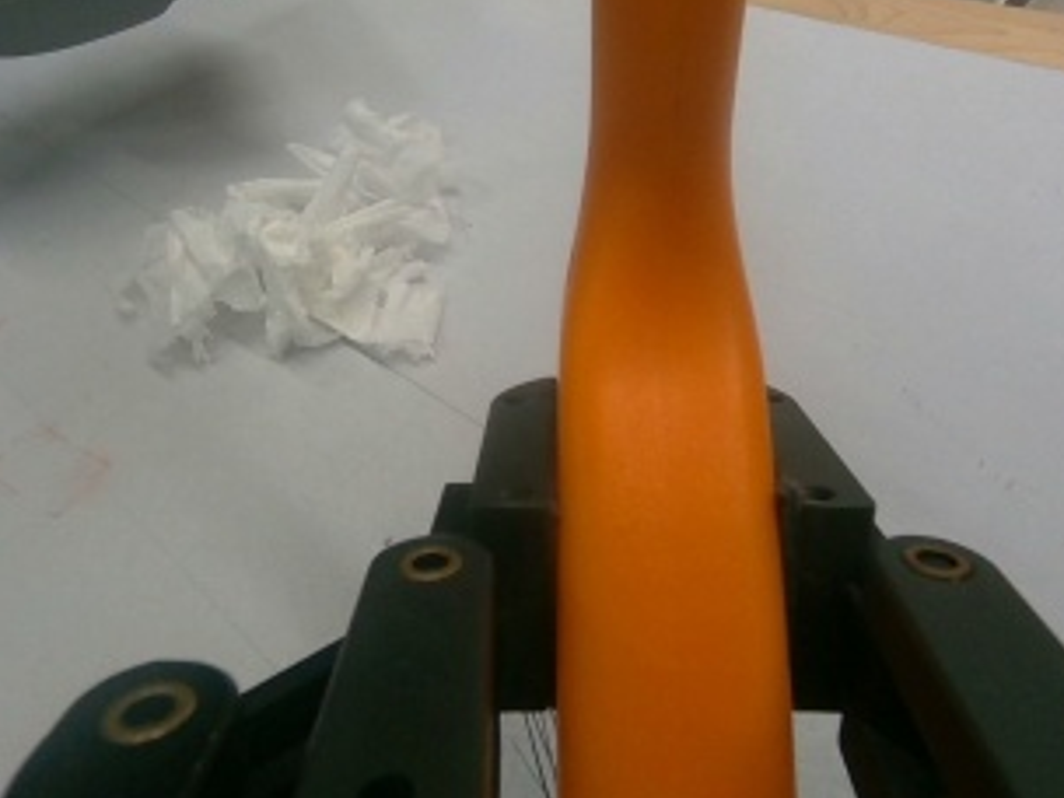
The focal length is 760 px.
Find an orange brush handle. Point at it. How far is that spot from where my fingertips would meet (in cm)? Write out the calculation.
Where the fingertips would meet: pixel (629, 442), depth ≈ 11.2 cm
Orange brush handle: pixel (677, 694), depth ≈ 6.9 cm
Ahead = object depth - fingertip depth = 6.9 - 11.2 = -4.3 cm
Right of the fingertips ≈ 0.1 cm
Down from the fingertips ≈ 2.0 cm
Total distance = sqrt(ahead^2 + right^2 + down^2) = sqrt((-4.3)^2 + 0.1^2 + 2.0^2) = 4.7 cm
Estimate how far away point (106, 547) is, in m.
0.23
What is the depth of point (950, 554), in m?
0.07
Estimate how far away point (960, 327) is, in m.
0.25
